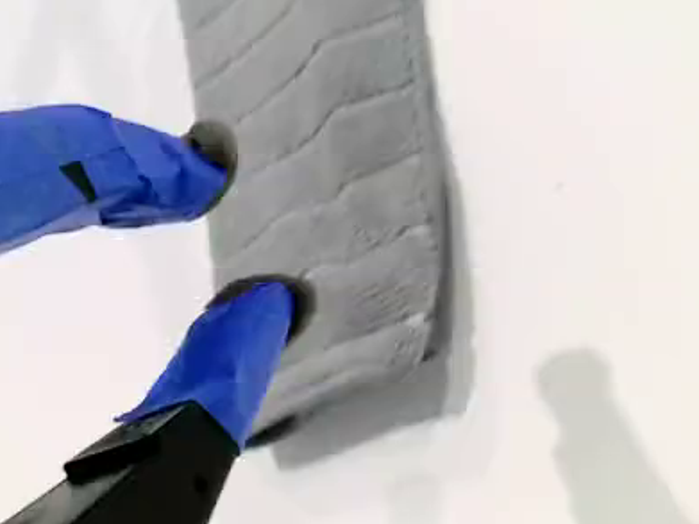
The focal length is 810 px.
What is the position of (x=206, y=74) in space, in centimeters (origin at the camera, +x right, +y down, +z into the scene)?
(-6.1, -7.9, 33.7)

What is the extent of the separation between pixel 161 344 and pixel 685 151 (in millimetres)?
241

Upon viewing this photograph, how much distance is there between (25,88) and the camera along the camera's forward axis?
0.504m

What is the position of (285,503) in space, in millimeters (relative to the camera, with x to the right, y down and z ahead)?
(-23, 84, 289)

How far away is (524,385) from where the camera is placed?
0.218 meters

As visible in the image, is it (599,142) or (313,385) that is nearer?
(599,142)

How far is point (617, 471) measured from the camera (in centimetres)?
19.6

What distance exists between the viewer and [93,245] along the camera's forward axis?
1.360 ft

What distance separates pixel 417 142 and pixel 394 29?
1.57 inches

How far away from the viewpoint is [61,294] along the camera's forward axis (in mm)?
440

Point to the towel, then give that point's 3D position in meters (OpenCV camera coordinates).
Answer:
(304,86), at (-0.016, -0.063, 0.285)

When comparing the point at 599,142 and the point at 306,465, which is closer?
the point at 599,142

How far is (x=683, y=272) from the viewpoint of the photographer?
187 millimetres

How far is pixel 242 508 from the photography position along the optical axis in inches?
12.05

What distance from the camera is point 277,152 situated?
0.970 ft

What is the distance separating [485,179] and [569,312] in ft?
0.150

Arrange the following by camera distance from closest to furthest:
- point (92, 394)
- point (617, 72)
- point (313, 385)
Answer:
1. point (617, 72)
2. point (313, 385)
3. point (92, 394)

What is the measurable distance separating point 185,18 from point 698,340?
10.36 inches
